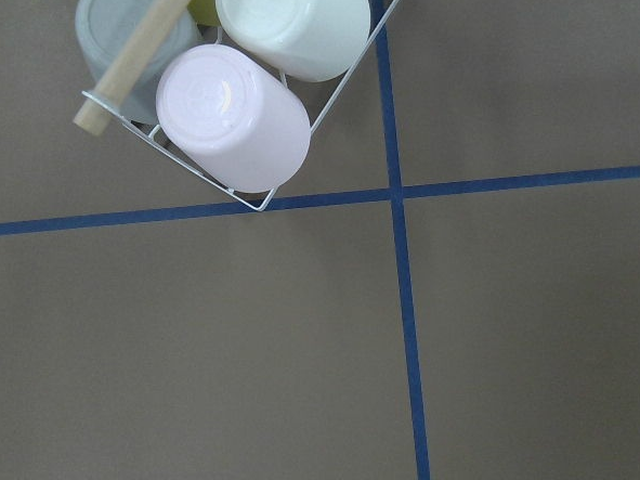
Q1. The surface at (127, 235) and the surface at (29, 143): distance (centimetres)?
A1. 11.1 centimetres.

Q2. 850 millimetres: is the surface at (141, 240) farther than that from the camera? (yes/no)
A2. No.

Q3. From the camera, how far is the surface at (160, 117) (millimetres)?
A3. 255 millimetres.

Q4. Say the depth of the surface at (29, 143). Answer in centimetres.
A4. 41.5 centimetres.

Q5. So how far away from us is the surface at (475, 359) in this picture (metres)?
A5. 0.401 metres.

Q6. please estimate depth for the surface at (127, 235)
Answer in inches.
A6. 16.2 inches.

